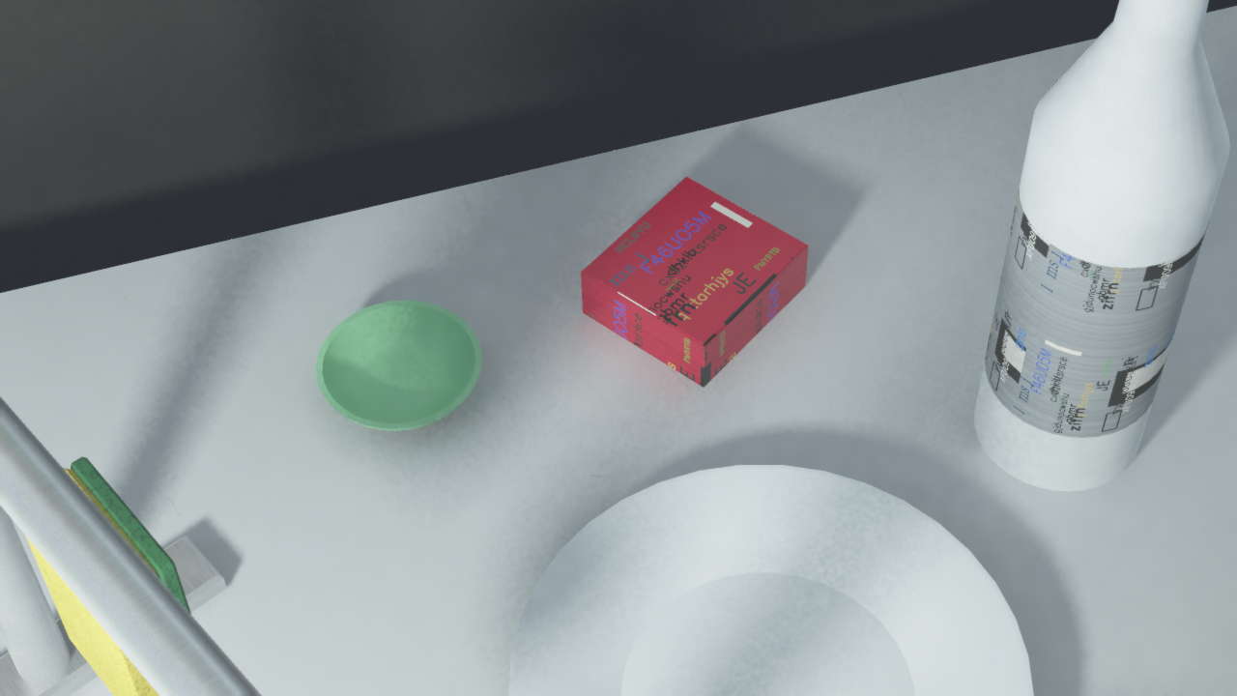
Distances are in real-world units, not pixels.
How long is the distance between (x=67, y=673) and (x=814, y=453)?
0.341m

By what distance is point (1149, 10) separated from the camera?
71.2cm

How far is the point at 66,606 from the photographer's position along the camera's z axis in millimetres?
681

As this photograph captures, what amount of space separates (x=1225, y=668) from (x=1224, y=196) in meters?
0.279

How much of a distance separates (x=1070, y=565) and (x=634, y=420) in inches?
8.15

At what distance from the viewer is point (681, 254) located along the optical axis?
94.9 centimetres

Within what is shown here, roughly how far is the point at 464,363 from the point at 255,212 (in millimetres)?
260

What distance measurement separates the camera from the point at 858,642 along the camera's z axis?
0.843m

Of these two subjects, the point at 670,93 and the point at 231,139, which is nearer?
the point at 231,139

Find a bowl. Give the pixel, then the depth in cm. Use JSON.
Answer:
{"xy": [398, 364], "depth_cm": 94.3}

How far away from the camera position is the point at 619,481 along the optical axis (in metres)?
0.903

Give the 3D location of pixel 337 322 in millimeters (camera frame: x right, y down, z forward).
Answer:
(-136, -12, 966)

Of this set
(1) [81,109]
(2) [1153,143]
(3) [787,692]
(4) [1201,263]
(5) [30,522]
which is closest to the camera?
(5) [30,522]

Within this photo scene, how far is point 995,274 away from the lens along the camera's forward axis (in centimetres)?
98.0

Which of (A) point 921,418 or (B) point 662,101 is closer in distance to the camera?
(A) point 921,418

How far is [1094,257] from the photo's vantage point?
0.780 meters

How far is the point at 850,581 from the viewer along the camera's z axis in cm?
86.0

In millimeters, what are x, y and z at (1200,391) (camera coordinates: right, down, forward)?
(272, 21, 931)
